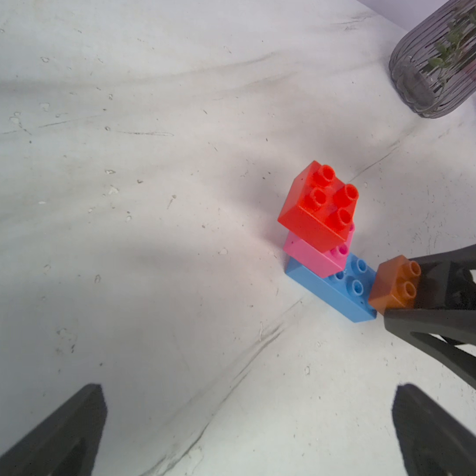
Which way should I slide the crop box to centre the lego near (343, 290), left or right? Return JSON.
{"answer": "right"}

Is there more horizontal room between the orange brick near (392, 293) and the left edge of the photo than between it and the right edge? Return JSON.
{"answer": "yes"}

